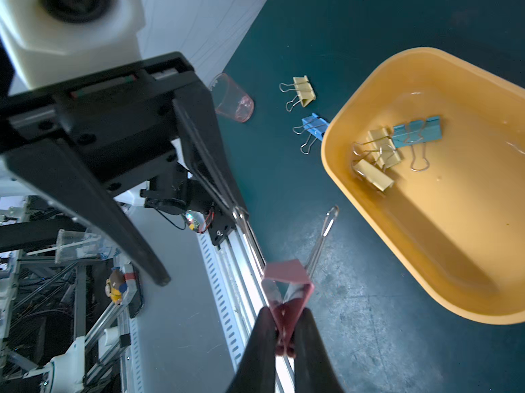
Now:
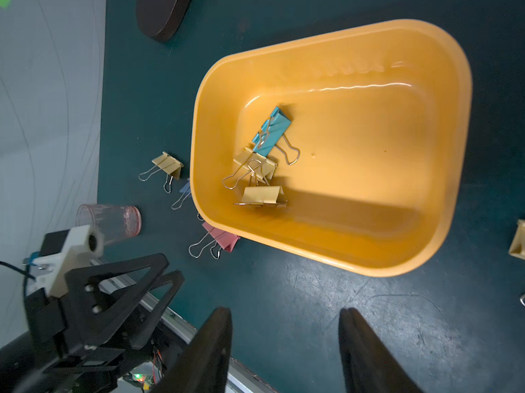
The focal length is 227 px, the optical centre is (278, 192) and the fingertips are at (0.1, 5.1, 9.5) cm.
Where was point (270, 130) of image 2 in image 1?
[418, 131]
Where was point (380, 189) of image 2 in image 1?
[476, 246]
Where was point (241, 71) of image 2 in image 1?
[431, 65]
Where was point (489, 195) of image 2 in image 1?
out of view
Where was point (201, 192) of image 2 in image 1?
[330, 139]
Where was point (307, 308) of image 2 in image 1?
[345, 275]
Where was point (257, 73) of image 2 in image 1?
[441, 76]
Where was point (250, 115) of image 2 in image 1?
[407, 104]
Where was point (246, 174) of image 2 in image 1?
[373, 151]
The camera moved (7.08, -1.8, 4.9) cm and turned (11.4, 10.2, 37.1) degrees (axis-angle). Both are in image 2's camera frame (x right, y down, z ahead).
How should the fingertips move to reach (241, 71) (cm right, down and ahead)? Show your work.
Same point in image 1: (431, 65)
Lens distortion: small, but non-square pixels can throw off triangulation
Depth ≈ 24.0 cm
Right of the camera ≈ -4.0 cm
Down from the camera ≈ -12.0 cm
From the fingertips = (right, down, depth) - fingertips = (-4.0, -12.0, 24.0) - (0.1, 5.1, 9.5) = (-4.1, -17.1, 14.5) cm
Between the fingers? no
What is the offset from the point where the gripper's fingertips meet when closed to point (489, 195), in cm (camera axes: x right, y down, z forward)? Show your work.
Same point in image 1: out of view, so can't triangulate
Depth ≈ 17.7 cm
Right of the camera = (x - centre x) · depth / focal length = (489 - 278) · 17.7 / 227 = 16.5 cm
Down from the camera = (y - centre y) · depth / focal length = (195 - 192) · 17.7 / 227 = 0.2 cm
From the fingertips = (right, down, depth) - fingertips = (16.5, 0.2, 17.7) - (0.1, 5.1, 9.5) = (16.4, -4.9, 8.2) cm
Between the fingers? no
